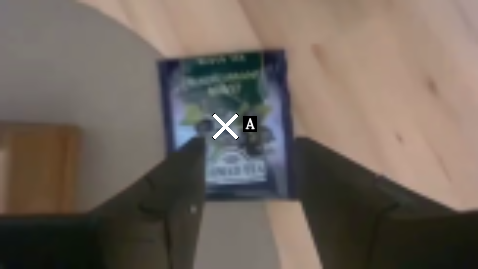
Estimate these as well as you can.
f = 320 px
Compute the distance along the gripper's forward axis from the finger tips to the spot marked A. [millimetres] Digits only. 49
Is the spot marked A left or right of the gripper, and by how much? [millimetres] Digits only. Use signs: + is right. -10
